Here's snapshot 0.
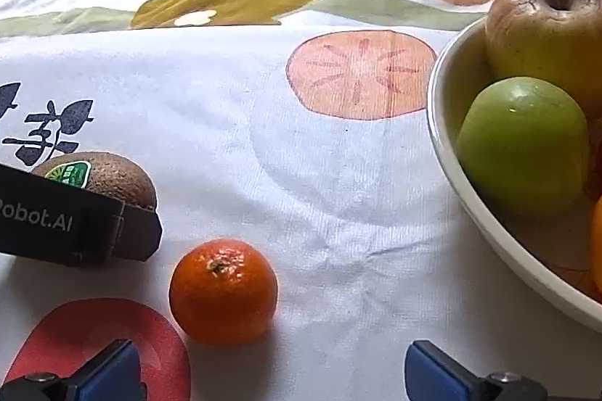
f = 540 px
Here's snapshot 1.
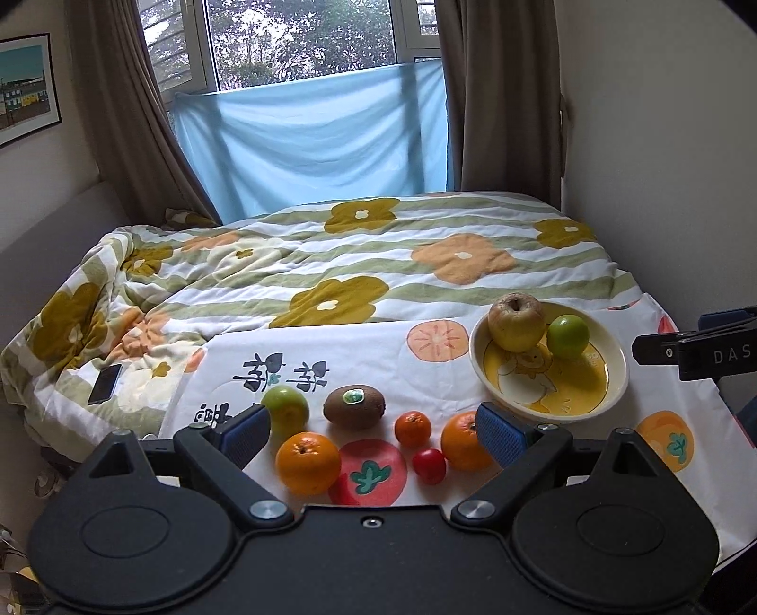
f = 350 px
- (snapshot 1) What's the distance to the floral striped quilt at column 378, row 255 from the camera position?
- The range from the camera to the floral striped quilt at column 378, row 255 is 100.8 centimetres.
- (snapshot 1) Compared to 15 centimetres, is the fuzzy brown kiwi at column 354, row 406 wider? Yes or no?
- no
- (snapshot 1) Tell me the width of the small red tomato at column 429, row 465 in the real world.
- The estimated width of the small red tomato at column 429, row 465 is 2.9 centimetres.
